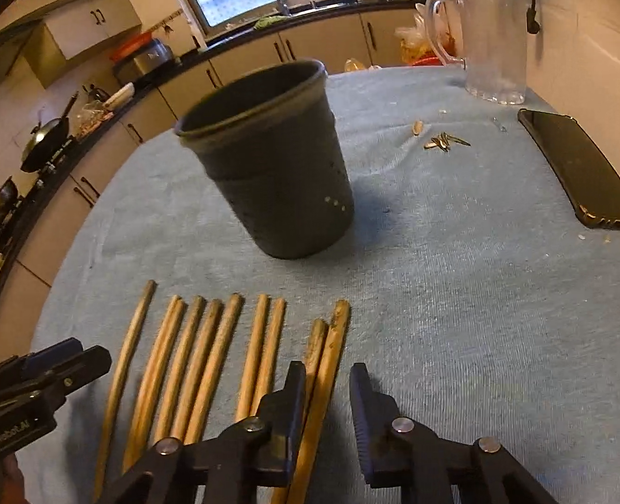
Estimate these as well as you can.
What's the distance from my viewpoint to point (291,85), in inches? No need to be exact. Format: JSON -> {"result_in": 6}
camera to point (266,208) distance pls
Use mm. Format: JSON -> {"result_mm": 151}
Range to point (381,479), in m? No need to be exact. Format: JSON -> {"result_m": 0.05}
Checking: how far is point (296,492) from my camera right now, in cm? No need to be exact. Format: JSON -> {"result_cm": 10}
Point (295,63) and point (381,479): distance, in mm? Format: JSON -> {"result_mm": 193}
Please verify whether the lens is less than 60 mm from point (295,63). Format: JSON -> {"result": false}
